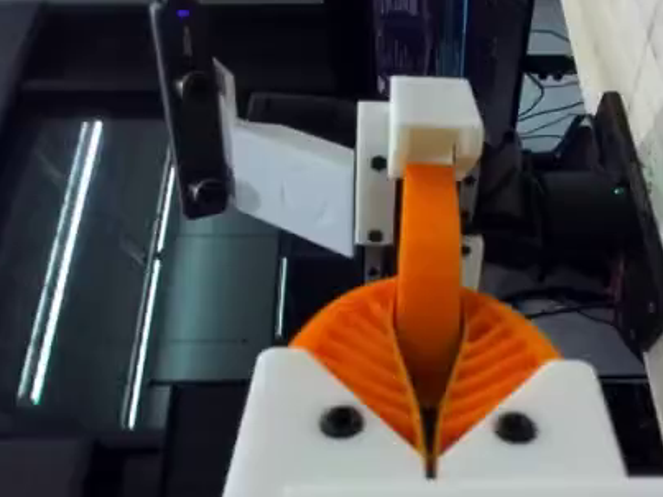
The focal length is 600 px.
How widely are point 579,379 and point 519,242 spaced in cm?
29.3

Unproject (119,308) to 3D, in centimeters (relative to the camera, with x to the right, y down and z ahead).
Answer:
(-96.3, 27.8, 292.5)

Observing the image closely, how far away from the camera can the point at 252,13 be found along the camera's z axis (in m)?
3.63

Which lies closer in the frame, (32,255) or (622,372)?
(622,372)

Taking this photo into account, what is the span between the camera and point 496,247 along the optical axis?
0.41m

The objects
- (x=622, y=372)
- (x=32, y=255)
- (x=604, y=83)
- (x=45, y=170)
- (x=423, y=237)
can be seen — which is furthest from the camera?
(x=45, y=170)

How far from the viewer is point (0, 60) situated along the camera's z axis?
3412 mm

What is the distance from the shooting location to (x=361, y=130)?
0.904 feet

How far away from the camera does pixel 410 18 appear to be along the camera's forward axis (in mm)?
1139

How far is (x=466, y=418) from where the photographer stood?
0.398ft

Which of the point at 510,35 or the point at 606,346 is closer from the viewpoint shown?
the point at 510,35

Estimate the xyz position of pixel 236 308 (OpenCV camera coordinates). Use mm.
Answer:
(-445, 287, 2949)

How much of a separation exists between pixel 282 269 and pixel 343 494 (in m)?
2.93

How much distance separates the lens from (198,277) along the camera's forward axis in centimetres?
305.4

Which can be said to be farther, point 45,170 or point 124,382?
point 45,170

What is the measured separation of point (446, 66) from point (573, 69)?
0.24 m

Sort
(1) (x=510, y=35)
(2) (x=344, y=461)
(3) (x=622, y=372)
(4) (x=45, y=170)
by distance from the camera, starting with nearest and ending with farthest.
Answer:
(2) (x=344, y=461) → (1) (x=510, y=35) → (3) (x=622, y=372) → (4) (x=45, y=170)

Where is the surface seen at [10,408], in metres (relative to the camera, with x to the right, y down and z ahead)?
(-1.305, 0.664, 2.670)

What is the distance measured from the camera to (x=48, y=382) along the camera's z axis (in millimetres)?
2761

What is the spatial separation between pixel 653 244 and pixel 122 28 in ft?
12.20

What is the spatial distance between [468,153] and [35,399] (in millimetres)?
2897

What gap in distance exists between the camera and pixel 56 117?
346.4 cm

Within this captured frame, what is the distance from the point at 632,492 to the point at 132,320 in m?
2.97
